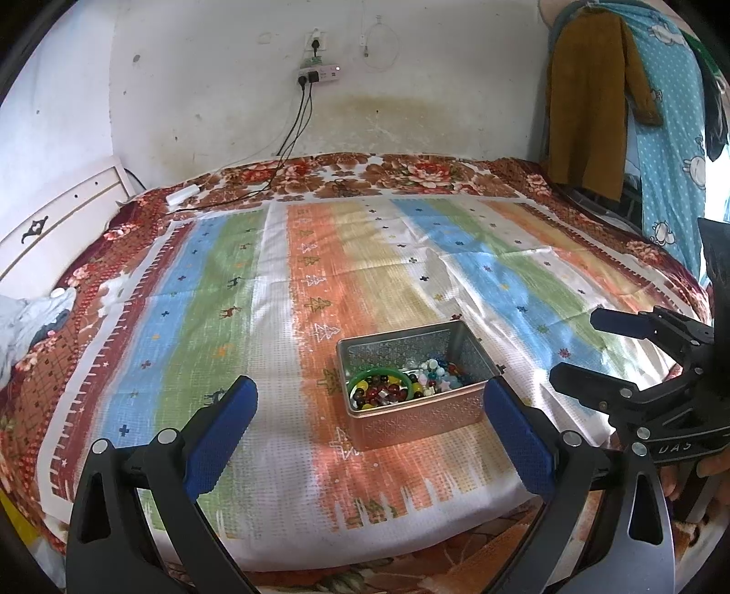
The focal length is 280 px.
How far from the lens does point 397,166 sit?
40.72 inches

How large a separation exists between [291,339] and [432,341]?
183mm

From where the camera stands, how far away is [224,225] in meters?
0.689

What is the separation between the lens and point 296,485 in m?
0.205

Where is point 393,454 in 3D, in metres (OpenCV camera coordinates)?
(0.022, 0.145, 0.238)

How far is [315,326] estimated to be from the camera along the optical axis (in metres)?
0.387

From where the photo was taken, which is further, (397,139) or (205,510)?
(397,139)

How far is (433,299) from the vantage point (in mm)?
445

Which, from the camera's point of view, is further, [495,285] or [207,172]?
[207,172]

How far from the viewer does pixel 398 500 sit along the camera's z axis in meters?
0.198

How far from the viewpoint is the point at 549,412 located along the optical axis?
256 mm

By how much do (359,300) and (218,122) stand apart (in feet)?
3.401

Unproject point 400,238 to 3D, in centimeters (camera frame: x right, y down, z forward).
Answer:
(6.8, -14.1, 61.4)

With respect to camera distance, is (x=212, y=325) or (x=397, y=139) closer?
(x=212, y=325)

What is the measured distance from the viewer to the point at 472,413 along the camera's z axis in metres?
0.245

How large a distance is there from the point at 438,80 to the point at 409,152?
0.389m

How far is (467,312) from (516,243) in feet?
1.204
